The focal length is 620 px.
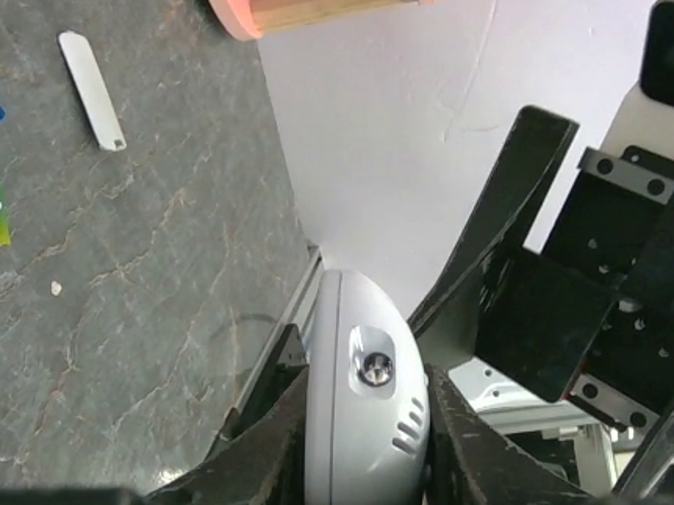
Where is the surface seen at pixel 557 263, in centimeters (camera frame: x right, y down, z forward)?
(8.3, 0.4, 22.7)

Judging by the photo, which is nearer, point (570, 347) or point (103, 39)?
point (570, 347)

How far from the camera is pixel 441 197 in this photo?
766mm

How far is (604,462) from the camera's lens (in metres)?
0.973

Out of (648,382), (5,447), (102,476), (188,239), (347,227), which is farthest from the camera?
(347,227)

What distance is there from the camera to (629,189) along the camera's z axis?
21.6 cm

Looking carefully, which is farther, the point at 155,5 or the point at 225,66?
the point at 225,66

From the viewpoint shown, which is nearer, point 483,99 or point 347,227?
point 483,99

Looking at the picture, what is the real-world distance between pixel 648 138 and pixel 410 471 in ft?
0.589

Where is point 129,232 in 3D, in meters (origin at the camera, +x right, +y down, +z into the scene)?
(-0.118, -0.011, 0.360)

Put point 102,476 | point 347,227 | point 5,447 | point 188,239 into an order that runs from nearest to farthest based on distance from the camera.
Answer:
point 5,447 < point 102,476 < point 188,239 < point 347,227

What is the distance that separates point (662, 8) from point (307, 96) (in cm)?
57.2

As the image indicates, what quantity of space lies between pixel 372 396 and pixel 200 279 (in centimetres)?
36.4

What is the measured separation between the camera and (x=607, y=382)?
22.3cm

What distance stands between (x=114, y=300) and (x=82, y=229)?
0.042m

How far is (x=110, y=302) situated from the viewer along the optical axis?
327 millimetres

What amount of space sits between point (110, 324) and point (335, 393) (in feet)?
0.849

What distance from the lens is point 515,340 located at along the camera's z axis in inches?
9.24

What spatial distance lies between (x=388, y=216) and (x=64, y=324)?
53.7cm

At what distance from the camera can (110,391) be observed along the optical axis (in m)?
0.311

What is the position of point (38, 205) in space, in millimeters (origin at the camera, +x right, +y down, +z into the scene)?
(-133, -20, 286)

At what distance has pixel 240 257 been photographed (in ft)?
1.739

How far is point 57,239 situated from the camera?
0.295 meters
